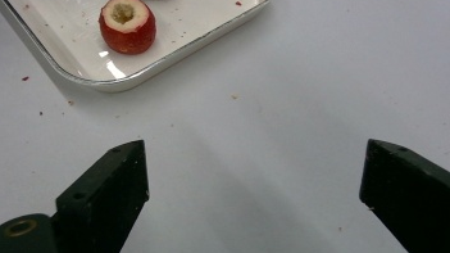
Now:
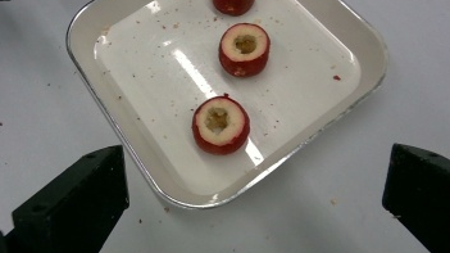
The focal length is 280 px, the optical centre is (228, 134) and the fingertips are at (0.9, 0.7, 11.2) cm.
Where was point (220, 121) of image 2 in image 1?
[126, 16]
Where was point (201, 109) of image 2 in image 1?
[108, 5]
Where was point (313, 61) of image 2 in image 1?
out of view
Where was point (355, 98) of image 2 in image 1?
[250, 9]
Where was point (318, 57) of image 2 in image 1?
out of view
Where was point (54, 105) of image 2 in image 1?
out of view
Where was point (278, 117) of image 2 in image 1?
[186, 29]
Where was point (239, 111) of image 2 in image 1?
[144, 7]
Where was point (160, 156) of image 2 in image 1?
[67, 55]
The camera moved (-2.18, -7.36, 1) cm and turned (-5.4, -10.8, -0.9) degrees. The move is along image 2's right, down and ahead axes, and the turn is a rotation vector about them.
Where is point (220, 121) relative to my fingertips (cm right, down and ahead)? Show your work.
In image 1: (126, 16)
Lens distortion: small
Corrected for the turn = (126, 16) rotated by (5.4, 10.8, 0.9) degrees = (181, -11)
Parallax in y = -11 - 121 = -132 px
Pixels from centre = -11 - 134 = -145 px
Depth = (focal length · move down - pixels from centre · move ahead) / parallax = (280 · (-7.36) - (-145) · 1) / (-132) = (-2060.8 - (-145)) / (-132) = -1915.8 / (-132) = 14.5 cm
Right of the camera = (x - centre x) · depth / focal length = (220 - 228) · 14.5 / 280 = -0.4 cm
Down from the camera = (y - centre y) · depth / focal length = (121 - 134) · 14.5 / 280 = -0.7 cm
From the fingertips = (right, down, depth) - fingertips = (-0.4, -0.7, 14.5) - (0.9, 0.7, 11.2) = (-1.3, -1.4, 3.3) cm
Between the fingers? no
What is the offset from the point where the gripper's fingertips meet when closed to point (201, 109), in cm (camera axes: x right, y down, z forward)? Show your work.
In image 1: (108, 5)
Lens distortion: small
Corrected for the turn = (108, 5) rotated by (5.4, 10.8, 0.9) degrees = (164, -21)
Parallax in y = -21 - 109 = -130 px
Pixels from centre = -21 - 134 = -155 px
Depth = (focal length · move down - pixels from centre · move ahead) / parallax = (280 · (-7.36) - (-155) · 1) / (-130) = (-2060.8 - (-155)) / (-130) = -1905.8 / (-130) = 14.7 cm
Right of the camera = (x - centre x) · depth / focal length = (201 - 228) · 14.7 / 280 = -1.4 cm
Down from the camera = (y - centre y) · depth / focal length = (109 - 134) · 14.7 / 280 = -1.3 cm
From the fingertips = (right, down, depth) - fingertips = (-1.4, -1.3, 14.7) - (0.9, 0.7, 11.2) = (-2.3, -2.0, 3.5) cm
Between the fingers? no
